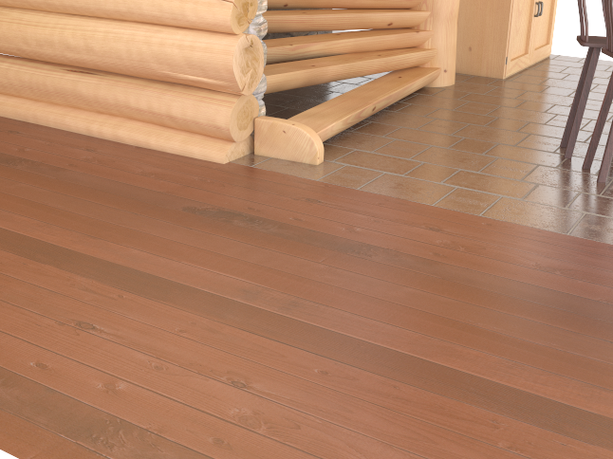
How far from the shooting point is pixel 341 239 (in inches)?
181

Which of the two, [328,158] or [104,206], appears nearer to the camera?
[104,206]

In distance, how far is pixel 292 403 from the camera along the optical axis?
3.12 meters

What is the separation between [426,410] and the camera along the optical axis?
311 centimetres

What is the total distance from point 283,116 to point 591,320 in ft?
12.7

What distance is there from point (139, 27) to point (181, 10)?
448 mm

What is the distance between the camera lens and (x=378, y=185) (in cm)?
548

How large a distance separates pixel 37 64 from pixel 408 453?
197 inches

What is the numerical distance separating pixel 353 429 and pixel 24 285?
1.82 metres

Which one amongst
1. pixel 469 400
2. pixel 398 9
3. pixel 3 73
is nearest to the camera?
pixel 469 400

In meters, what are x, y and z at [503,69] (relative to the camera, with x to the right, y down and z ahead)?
(2.09, -1.70, 8.87)

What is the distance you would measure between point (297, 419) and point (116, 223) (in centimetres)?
210

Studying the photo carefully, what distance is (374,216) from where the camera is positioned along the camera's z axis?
494 cm

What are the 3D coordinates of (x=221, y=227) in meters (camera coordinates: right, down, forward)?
(-0.48, -0.01, 4.72)

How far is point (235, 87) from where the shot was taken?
5629 mm

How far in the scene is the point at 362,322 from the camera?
3720mm

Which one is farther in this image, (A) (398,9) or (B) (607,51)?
(A) (398,9)

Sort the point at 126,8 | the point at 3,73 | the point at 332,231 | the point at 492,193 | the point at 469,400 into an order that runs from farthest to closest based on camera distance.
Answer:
the point at 3,73
the point at 126,8
the point at 492,193
the point at 332,231
the point at 469,400

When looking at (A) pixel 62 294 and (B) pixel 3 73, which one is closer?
(A) pixel 62 294

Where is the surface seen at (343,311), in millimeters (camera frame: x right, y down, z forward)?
(168, 368, 3815)

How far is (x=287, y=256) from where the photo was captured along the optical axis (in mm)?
4368

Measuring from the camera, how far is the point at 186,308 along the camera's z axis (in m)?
3.79

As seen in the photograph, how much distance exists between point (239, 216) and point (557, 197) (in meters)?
2.05
